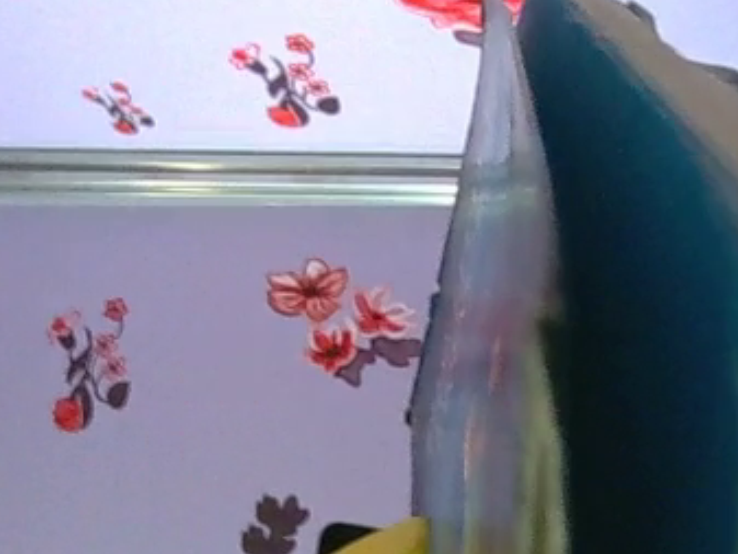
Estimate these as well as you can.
### Relative to the camera, is the point at <386, 539> nearer than the point at <285, 320>? (Y/N)
Y

### how far between the point at <189, 71> and the point at <143, 202>
Measure in m. Leave out the unit.
0.160

### Find the depth of the point at <143, 202>. Measure in m. Leave out the unit.
0.780

### From where this photo was taken, how far away is the point at <270, 390>? Measure in m. Leave out the unit.
0.709

